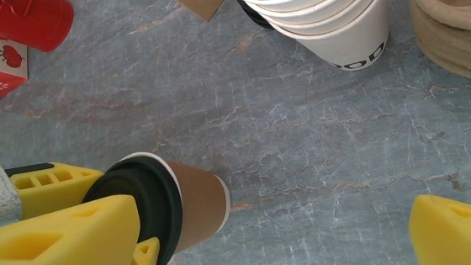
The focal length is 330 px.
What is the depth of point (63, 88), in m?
0.476
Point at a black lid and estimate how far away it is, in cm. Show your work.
Location: (140, 177)
Endpoints: (109, 169), (177, 240)
Span in pixels = √((177 - 109)² + (240 - 169)²) = 98 px
Real span ≈ 7.3 cm
Distance = focal length · real span / span in pixels = 330 · 7.3 / 98 = 24.6 cm
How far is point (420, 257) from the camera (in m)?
0.089
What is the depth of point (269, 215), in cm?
30.0
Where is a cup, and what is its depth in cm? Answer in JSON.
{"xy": [182, 200], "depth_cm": 23.8}
